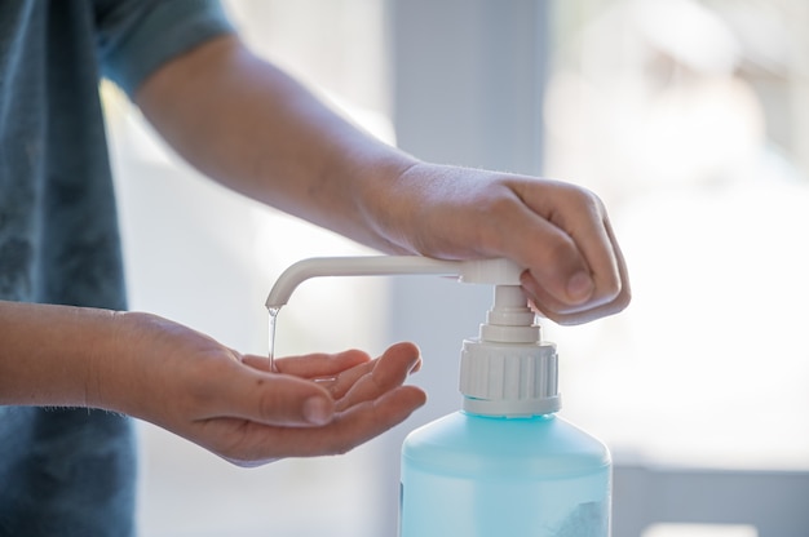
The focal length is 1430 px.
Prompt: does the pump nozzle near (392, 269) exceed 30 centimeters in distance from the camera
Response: yes

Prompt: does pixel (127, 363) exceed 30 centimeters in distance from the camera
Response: yes

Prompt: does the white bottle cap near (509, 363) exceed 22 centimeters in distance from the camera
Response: yes

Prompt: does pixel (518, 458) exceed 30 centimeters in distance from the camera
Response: yes

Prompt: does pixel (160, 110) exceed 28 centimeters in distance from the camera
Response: yes

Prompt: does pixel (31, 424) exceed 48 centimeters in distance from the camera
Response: yes

